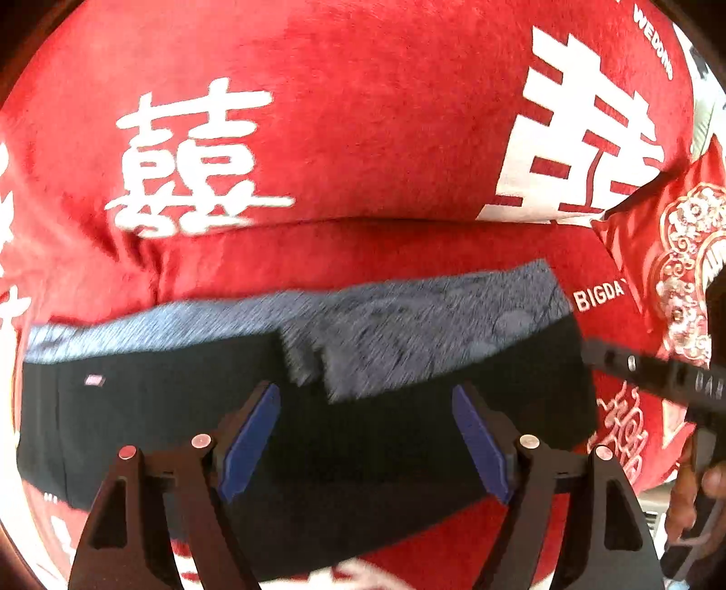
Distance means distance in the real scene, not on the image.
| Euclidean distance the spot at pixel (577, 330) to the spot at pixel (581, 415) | 9 cm |
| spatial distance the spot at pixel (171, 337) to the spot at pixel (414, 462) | 23 cm |
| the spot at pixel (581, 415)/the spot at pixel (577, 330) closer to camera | The spot at pixel (581, 415) |
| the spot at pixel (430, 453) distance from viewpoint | 19 cm |
